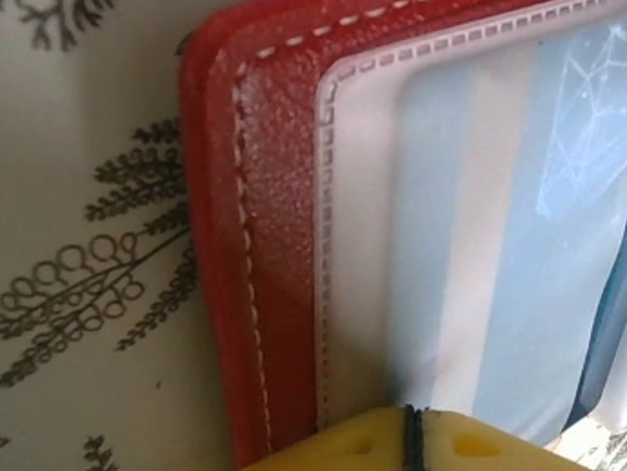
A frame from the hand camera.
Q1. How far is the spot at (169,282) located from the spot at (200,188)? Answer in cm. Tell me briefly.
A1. Just about 1.2 centimetres.

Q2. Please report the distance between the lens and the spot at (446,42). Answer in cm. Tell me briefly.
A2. 6.5 centimetres or so.

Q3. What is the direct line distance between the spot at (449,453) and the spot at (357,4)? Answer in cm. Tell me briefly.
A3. Looks like 4.8 centimetres.

